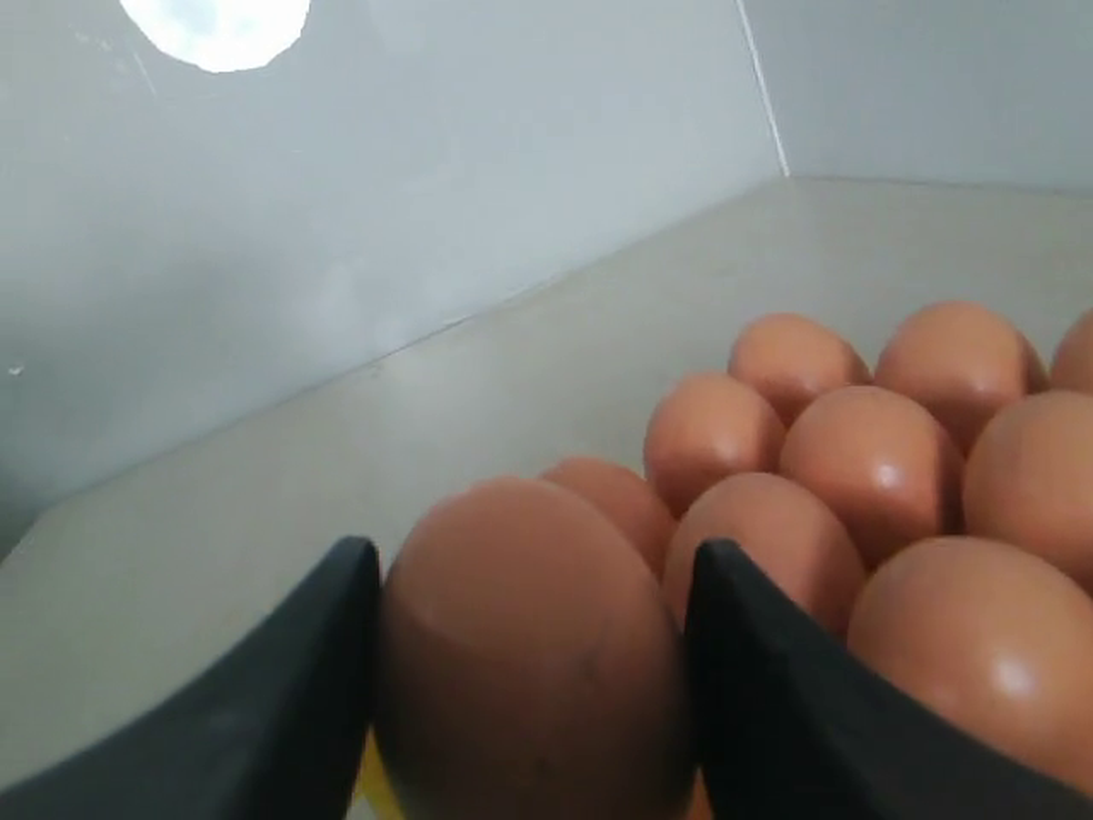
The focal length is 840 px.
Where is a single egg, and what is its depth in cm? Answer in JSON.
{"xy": [521, 684], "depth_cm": 9.0}
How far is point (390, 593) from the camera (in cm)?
10.5
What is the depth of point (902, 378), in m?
0.223
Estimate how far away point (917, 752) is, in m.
0.071
